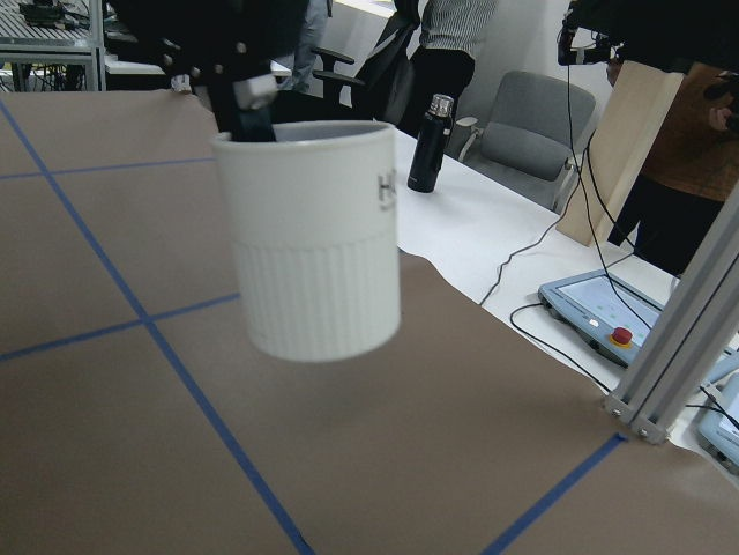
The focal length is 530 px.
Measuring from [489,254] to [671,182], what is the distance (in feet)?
2.161

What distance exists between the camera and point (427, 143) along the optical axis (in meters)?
1.268

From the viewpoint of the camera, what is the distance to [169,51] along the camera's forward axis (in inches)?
11.38

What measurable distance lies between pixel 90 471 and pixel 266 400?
160 mm

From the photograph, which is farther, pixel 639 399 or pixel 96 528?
pixel 639 399

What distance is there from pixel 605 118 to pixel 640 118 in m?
0.072

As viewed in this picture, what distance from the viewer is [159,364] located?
0.540m

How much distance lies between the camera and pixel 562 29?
1.187 m

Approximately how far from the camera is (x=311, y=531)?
0.421 m

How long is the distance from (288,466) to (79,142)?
770 mm

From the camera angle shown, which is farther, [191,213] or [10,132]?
[10,132]

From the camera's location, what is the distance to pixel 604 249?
1.246 meters

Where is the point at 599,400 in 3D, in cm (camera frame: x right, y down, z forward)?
(26.4, 14.4, 61.6)

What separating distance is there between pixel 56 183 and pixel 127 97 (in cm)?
47.3

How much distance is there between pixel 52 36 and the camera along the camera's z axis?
5.421ft

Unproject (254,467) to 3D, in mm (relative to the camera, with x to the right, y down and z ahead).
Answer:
(-100, 165, 460)

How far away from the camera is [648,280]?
115.3 cm

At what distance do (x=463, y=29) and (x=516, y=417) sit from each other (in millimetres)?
2179

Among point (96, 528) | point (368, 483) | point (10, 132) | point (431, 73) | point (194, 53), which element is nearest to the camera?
point (194, 53)

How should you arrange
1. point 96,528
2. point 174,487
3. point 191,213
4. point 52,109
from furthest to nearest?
point 52,109
point 191,213
point 174,487
point 96,528

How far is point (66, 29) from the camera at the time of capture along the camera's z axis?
1757 millimetres

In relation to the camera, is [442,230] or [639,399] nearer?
[639,399]

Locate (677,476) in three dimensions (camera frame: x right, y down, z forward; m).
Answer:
(0.312, 0.205, 0.543)
